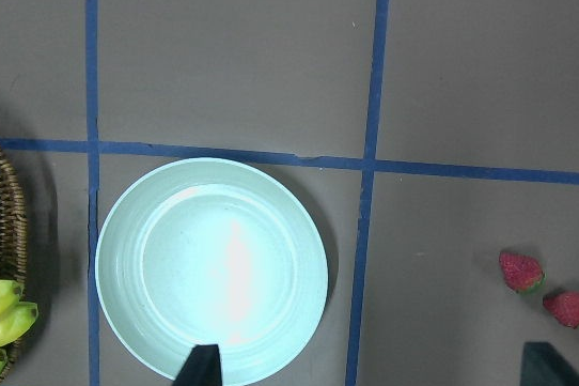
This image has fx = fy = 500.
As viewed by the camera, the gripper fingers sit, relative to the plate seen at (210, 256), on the right.
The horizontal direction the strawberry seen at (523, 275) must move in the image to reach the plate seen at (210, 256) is left.
